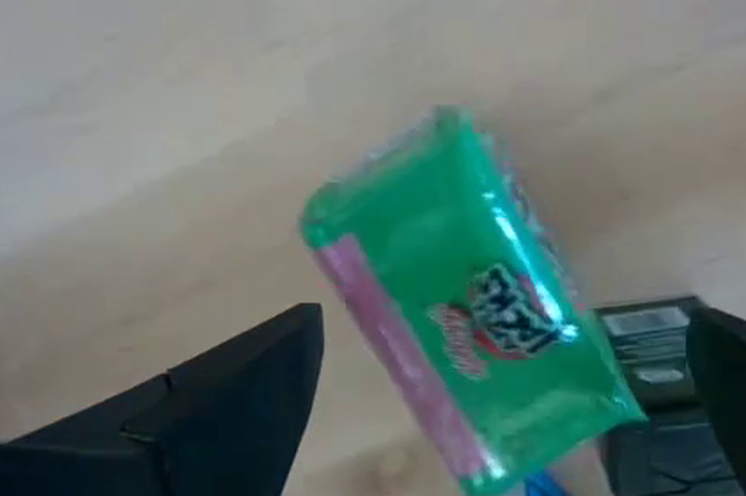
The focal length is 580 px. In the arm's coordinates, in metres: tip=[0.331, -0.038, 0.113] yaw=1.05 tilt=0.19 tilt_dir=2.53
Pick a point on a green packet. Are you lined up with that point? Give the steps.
Green packet: pixel (422, 232)
Spot straight below the gripper: (503, 330)
Offset right in the image: about -0.015 m
Offset up in the image: about 0.020 m
Image right, in the arm's axes = (cos(yaw), sin(yaw)) = (cos(1.05), sin(1.05)) = (0.498, 0.867)
Image up, in the arm's axes = (-sin(yaw), cos(yaw)) = (-0.867, 0.498)
Move = offset right * image right + offset up * image up = -0.015 * (0.498, 0.867) + 0.020 * (-0.867, 0.498) = (-0.025, -0.003) m
Goal = tip + move = (0.331, -0.038) + (-0.025, -0.003) = (0.306, -0.041) m
Distance to move = sqrt((-0.025)^2 + (-0.003)^2) = 0.025 m
Lined up (within 0.02 m)? 0.025 >= 0.02, so no
